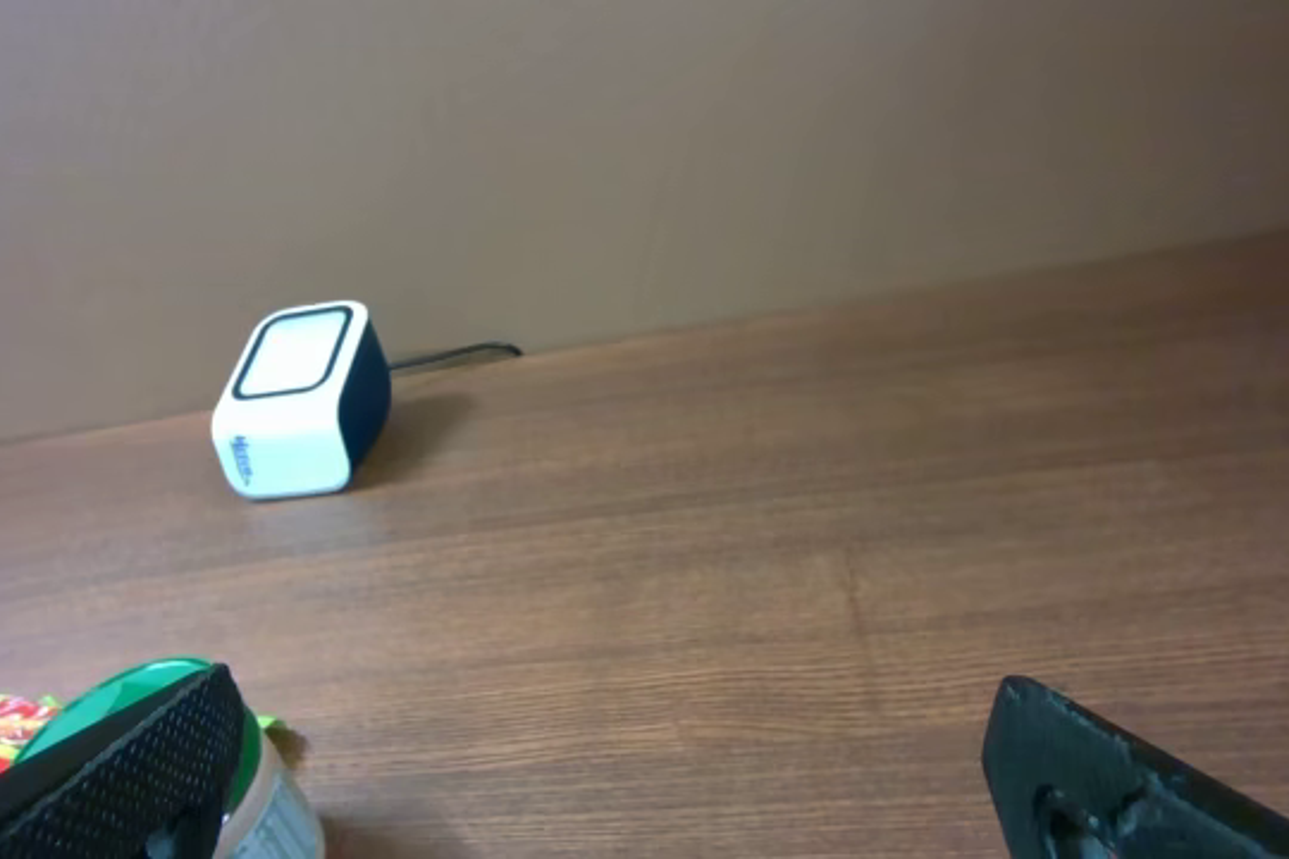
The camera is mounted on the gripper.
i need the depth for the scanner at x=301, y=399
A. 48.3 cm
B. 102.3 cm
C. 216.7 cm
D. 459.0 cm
A.
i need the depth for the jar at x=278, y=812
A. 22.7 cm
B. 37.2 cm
A.
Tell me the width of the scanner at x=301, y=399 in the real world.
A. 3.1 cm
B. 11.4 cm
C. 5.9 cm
B.
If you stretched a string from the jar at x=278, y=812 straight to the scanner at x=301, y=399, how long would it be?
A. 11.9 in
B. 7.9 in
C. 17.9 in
A.
